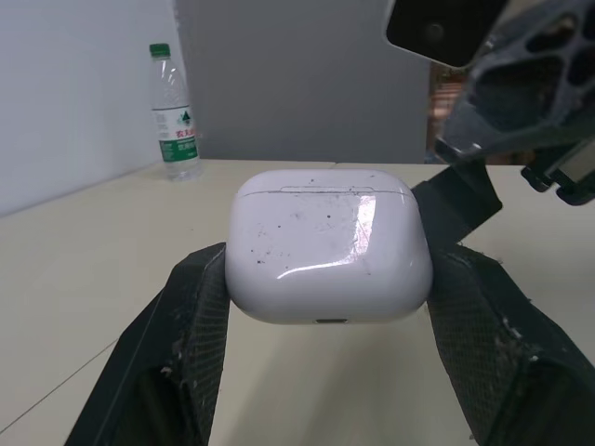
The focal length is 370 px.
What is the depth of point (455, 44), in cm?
12.4
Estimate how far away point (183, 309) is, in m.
0.066
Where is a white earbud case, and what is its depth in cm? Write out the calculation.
Pixel: (329, 245)
Edges: (226, 246), (428, 246)
Size in pixels = 428 − 226 = 202 px
Actual size ≈ 4.8 cm
Distance from the camera = focal length × actual size ÷ size in pixels = 370 × 4.8 ÷ 202 = 8.8 cm
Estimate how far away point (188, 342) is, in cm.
6.2
